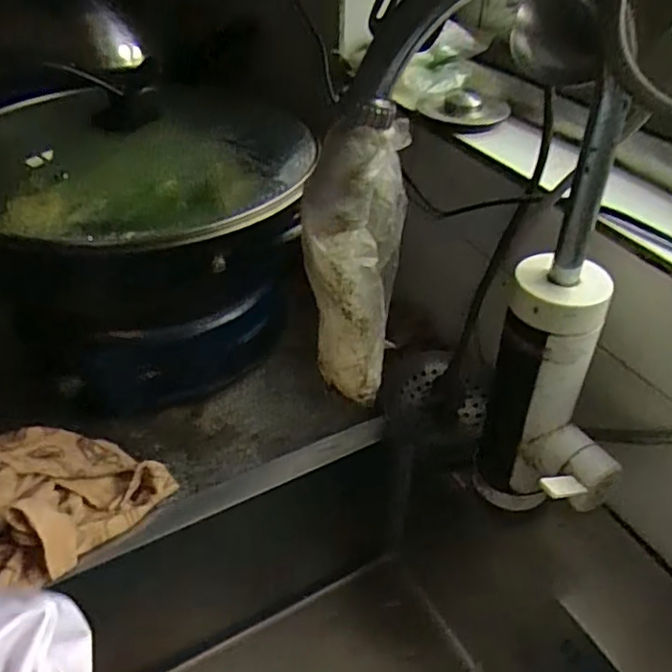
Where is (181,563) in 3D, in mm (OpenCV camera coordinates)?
(-125, 184, 494)

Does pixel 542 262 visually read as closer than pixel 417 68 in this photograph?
Yes

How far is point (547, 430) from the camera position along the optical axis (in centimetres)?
41.9

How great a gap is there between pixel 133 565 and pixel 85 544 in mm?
40

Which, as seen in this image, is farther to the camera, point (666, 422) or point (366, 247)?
point (666, 422)

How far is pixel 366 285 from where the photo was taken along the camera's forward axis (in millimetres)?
297

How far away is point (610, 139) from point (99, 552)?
0.439 metres

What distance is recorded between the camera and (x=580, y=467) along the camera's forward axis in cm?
40.3

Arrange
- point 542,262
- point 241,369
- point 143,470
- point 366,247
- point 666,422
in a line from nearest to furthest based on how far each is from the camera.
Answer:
point 366,247, point 542,262, point 666,422, point 143,470, point 241,369

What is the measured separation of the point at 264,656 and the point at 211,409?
25.3 cm

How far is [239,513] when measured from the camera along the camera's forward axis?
1.658 ft

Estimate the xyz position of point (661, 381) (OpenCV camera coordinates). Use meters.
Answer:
(0.224, 0.031, 0.418)

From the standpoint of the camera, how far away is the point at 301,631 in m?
0.612

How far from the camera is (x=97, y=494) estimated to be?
49.2 centimetres

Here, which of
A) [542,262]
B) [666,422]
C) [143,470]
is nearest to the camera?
[542,262]

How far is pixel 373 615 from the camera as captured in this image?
0.612 meters

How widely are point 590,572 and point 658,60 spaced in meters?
0.392

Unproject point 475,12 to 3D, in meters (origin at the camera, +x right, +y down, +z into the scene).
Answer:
(0.144, -0.333, 0.625)

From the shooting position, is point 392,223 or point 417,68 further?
point 417,68

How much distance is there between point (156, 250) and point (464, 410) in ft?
1.003

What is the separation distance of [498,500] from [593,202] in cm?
24.3

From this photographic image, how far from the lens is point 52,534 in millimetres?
439

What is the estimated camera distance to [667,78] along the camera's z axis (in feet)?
1.100
